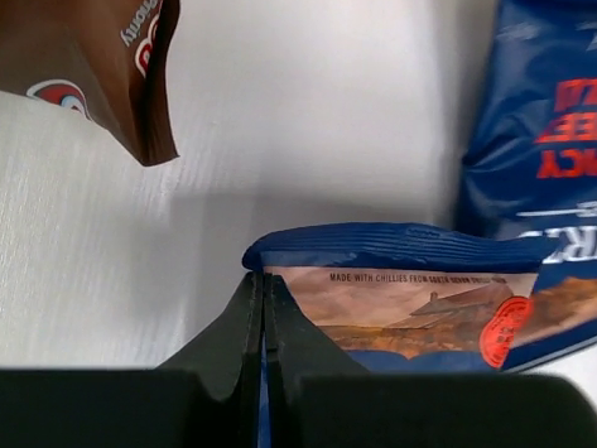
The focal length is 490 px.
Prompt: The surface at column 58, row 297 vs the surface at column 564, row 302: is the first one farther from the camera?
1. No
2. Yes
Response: 1

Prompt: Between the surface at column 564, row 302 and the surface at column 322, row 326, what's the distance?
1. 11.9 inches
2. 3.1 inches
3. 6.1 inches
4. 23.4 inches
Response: 3

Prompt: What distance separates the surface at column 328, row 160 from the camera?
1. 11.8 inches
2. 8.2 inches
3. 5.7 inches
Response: 2

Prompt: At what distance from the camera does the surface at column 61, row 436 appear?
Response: 1.2 inches

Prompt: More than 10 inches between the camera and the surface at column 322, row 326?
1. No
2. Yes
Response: 1

